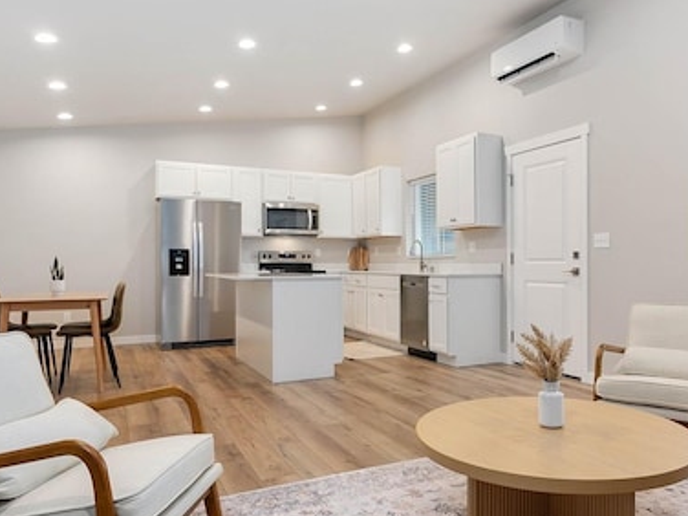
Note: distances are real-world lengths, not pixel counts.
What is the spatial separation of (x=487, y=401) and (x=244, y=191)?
606 cm

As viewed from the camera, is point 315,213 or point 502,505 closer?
point 502,505

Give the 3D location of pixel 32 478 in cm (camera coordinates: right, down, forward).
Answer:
(-83, 60, 167)

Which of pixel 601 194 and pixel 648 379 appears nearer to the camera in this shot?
pixel 648 379

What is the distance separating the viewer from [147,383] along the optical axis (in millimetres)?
5097

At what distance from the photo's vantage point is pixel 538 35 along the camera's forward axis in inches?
182

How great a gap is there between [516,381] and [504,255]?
140 cm

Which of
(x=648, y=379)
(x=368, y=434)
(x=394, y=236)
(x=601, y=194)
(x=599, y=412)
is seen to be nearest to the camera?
(x=599, y=412)

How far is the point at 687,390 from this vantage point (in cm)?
250

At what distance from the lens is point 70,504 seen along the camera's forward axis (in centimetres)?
153

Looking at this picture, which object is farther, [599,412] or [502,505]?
[599,412]

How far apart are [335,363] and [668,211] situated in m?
3.03

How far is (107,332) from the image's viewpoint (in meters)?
5.34

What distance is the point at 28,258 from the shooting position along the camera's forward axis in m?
7.71

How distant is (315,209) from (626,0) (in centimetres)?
495

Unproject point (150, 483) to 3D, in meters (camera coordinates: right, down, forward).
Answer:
(-0.51, 0.61, 1.62)

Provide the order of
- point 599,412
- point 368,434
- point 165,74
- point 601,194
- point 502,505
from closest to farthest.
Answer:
point 502,505 < point 599,412 < point 368,434 < point 601,194 < point 165,74

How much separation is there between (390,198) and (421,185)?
50 cm

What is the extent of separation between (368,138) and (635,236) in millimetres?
5080

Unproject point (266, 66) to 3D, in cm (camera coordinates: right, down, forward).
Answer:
(-75, -194, 600)

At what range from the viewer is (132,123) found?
7905 mm

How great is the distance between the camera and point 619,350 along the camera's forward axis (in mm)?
2989

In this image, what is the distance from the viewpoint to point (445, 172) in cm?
588
